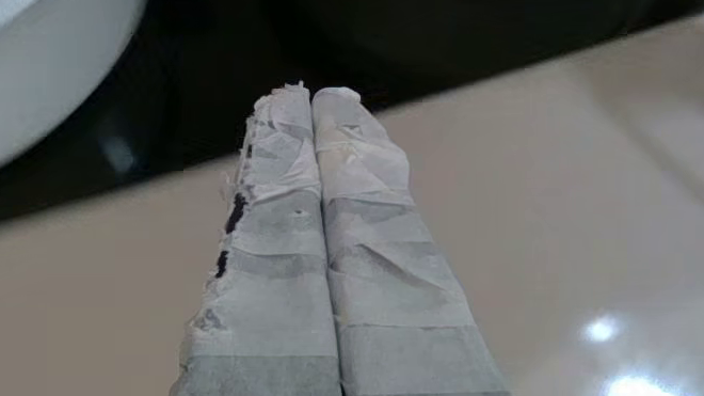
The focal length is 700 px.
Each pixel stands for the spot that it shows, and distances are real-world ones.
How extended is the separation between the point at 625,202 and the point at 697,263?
0.152 feet

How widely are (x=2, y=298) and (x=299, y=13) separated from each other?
0.26 meters

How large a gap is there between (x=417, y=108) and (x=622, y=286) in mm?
148

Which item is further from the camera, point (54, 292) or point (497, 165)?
point (497, 165)

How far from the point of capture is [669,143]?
0.44 meters

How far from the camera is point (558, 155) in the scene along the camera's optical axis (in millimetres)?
425

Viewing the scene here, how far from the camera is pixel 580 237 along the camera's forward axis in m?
0.40

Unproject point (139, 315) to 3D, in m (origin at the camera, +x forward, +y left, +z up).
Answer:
(0.344, 0.108, -0.059)

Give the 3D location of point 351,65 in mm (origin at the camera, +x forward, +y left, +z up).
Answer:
(439, 1, 84)

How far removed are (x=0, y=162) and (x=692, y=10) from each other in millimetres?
454

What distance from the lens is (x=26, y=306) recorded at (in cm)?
33.6

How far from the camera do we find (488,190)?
408mm

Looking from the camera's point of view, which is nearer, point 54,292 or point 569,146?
point 54,292

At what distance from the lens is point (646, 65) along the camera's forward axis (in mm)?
467

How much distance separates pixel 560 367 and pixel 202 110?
0.776ft

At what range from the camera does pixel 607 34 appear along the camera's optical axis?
47.7 centimetres

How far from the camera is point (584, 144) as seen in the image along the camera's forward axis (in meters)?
0.43

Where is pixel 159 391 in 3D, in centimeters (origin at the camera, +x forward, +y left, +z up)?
(32.8, 9.2, -9.2)

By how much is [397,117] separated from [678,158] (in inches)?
6.44

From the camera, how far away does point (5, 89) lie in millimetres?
330
